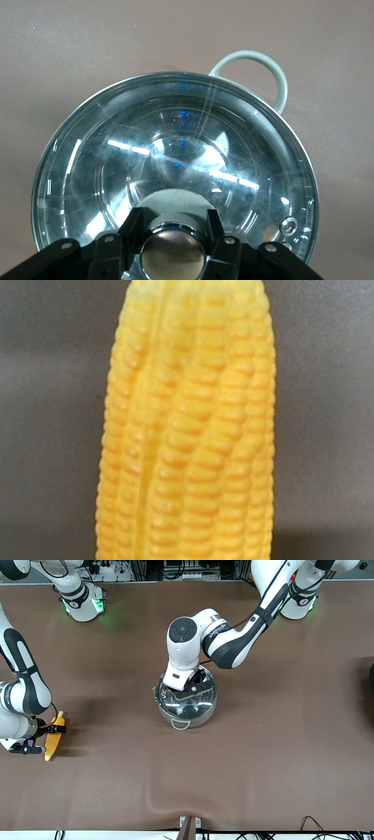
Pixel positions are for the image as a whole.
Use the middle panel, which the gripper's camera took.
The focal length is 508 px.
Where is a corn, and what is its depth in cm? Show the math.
Position in the image: (185, 494)
Endpoints: (103, 433), (273, 441)
Span in pixels = sqrt((273 - 103)^2 + (441 - 433)^2) = 170 px
Physical span ≈ 4.5 cm
Distance = focal length * physical span / span in pixels = 508 * 4.5 / 170 = 13.4 cm
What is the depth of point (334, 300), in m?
0.151
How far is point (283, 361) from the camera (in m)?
0.156
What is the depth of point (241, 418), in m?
0.124
